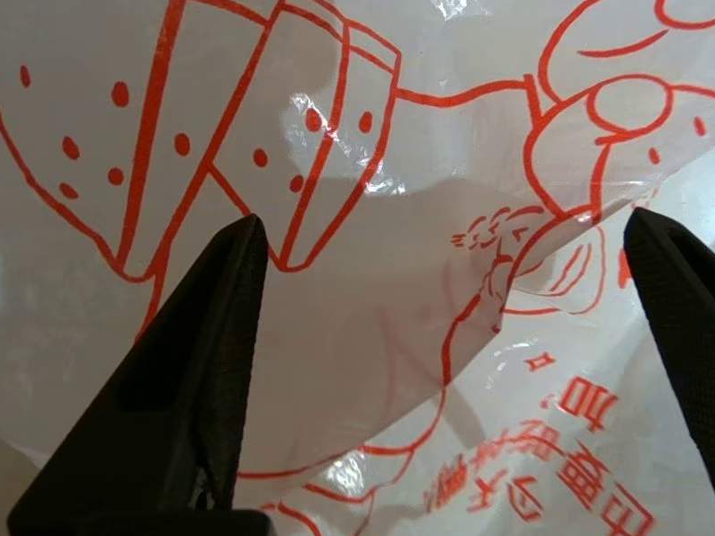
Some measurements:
### does point 76,266 sit closer to the lens than point 550,21 does
No

### Would you say point 2,322 or point 52,117 is farther from the camera?
Point 2,322

### What's the distance from my viewpoint to point 22,234? Use cm.
22.7 centimeters

